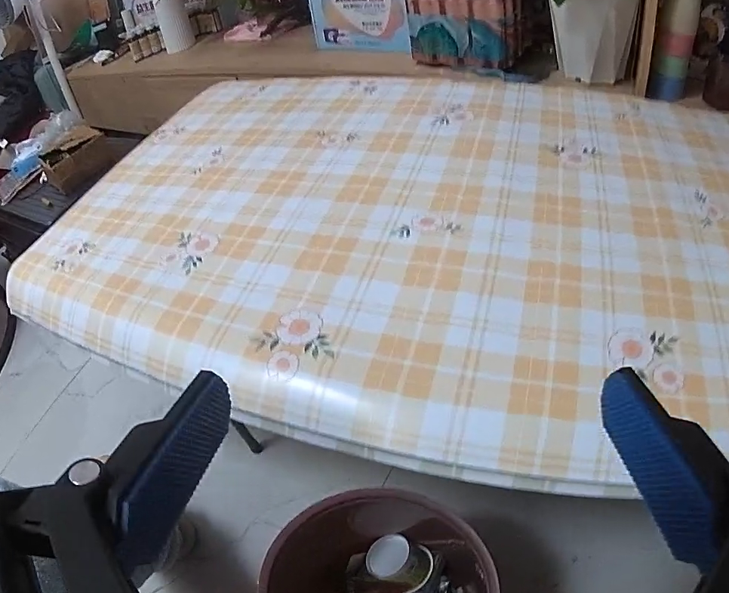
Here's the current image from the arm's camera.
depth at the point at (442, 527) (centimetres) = 50.4
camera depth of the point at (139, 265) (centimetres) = 47.3
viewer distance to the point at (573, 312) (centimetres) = 35.2
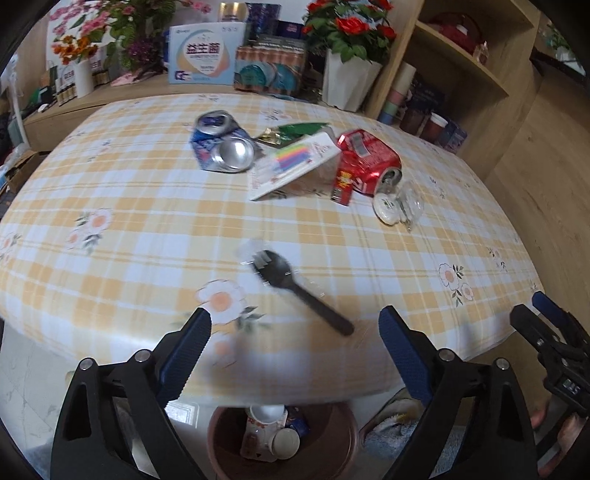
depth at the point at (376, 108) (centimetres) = 55.1
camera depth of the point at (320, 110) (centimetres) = 48.0
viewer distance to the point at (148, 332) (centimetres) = 13.9
